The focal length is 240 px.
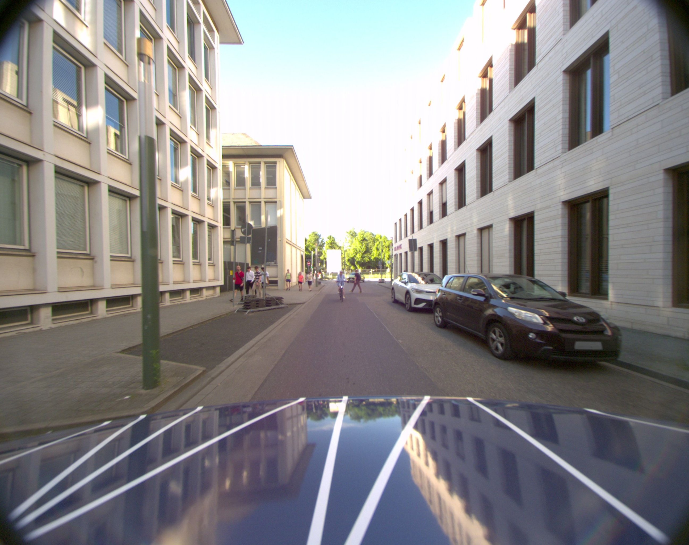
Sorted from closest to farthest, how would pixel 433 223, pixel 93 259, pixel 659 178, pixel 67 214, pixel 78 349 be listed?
pixel 78 349 → pixel 659 178 → pixel 67 214 → pixel 93 259 → pixel 433 223

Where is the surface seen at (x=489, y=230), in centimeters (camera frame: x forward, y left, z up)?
(1177, -698, 219)

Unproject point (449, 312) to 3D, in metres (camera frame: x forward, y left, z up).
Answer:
(5.96, -2.56, -0.90)

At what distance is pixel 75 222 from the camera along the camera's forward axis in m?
6.55

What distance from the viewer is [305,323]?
26.9ft

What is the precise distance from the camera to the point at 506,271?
10.3m

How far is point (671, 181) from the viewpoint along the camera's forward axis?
520cm

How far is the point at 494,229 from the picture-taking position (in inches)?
438

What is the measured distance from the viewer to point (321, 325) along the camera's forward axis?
25.5 feet

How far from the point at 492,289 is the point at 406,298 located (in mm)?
4797

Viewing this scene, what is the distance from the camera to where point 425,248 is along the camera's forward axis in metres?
20.1

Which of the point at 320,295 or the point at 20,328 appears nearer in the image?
the point at 20,328

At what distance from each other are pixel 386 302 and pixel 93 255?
450 inches

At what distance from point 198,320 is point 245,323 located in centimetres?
150

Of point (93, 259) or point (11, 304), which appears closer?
point (11, 304)

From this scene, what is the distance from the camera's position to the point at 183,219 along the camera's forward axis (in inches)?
418

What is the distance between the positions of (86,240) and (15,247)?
132 cm

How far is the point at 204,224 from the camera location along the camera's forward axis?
11.9 meters

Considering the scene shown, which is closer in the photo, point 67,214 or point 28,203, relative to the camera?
point 28,203

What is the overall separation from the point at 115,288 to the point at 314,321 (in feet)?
20.5

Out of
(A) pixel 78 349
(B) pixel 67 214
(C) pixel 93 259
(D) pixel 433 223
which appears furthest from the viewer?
(D) pixel 433 223

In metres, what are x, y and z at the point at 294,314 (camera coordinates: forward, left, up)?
(10.21, 2.15, -1.63)

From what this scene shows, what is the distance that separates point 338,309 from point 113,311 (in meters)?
7.75
